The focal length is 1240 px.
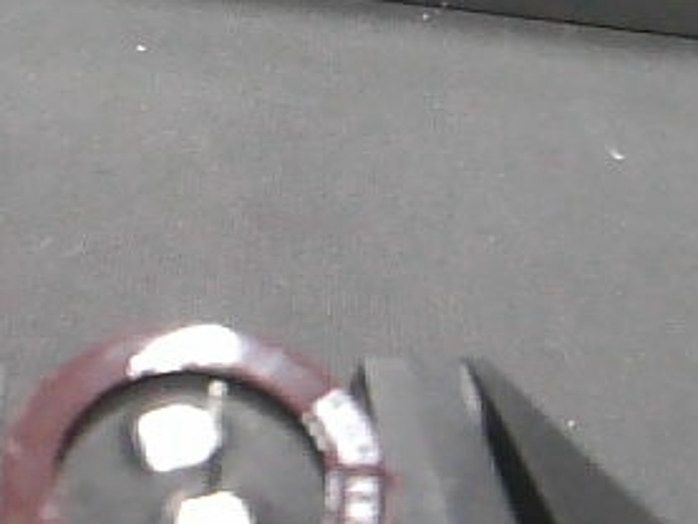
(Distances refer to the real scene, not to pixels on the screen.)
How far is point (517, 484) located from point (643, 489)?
49.3 cm

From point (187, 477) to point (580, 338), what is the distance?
56.9cm

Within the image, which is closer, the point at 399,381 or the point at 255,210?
the point at 399,381

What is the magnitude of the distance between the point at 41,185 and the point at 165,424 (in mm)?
598

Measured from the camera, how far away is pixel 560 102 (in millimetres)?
836

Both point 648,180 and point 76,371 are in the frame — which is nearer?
point 76,371

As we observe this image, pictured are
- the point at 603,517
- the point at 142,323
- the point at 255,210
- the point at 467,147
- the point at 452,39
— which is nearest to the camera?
the point at 603,517

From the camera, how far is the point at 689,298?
685 mm

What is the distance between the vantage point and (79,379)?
0.321 feet

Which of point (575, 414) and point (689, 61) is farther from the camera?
point (689, 61)

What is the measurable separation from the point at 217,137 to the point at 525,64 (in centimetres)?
24.6

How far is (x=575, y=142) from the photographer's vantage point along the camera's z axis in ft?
2.619

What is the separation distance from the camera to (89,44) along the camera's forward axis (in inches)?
31.54

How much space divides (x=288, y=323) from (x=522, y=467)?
1.712 feet

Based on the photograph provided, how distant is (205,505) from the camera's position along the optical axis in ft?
0.299

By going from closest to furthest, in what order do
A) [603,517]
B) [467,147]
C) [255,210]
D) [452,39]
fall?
[603,517] < [255,210] < [467,147] < [452,39]

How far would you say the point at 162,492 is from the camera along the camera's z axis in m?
0.091

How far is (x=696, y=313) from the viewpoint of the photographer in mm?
677

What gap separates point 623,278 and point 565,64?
9.25 inches

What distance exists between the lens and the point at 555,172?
76.6 cm

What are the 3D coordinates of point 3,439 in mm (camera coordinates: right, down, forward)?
(-26, 14, 94)

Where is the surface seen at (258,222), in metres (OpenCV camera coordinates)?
(-0.049, -0.021, 0.679)

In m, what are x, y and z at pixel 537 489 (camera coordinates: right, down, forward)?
(0.013, 0.016, 0.095)
